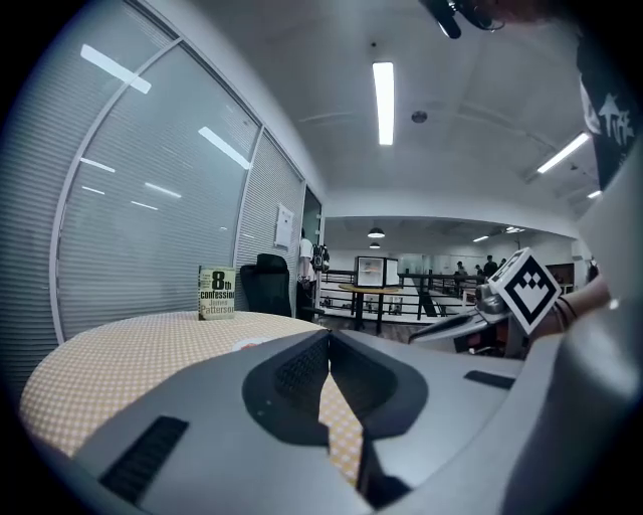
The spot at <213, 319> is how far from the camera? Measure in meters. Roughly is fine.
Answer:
About 0.59 m
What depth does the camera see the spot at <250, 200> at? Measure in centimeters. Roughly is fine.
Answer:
About 121 cm
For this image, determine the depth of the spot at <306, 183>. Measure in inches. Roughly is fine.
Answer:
About 88 in
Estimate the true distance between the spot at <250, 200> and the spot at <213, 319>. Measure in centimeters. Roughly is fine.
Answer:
About 101 cm
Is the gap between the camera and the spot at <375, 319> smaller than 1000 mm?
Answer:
Nope
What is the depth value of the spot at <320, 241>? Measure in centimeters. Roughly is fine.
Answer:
About 301 cm
